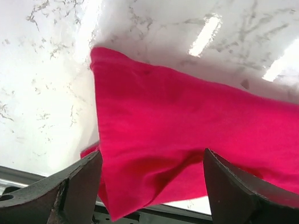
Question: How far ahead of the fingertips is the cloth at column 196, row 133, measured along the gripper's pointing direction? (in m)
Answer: 0.056 m

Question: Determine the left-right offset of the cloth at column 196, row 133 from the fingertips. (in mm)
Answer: right 44 mm

